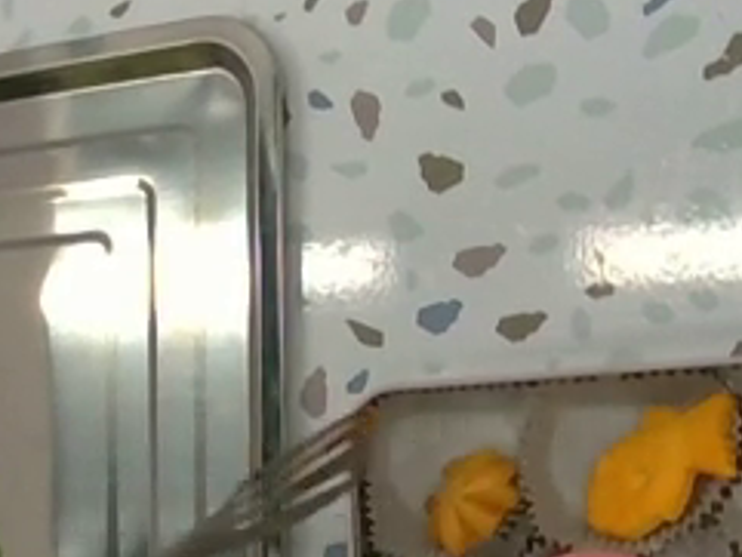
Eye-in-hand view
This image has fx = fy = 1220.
Is the orange fish-shaped cookie at column 645, row 475 narrower than 18mm or not? Answer in JSON.
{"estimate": false}
Should the orange fish-shaped cookie at column 645, row 475 go left or right if it is to be horizontally centred in this photo? Answer in JSON.
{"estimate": "left"}
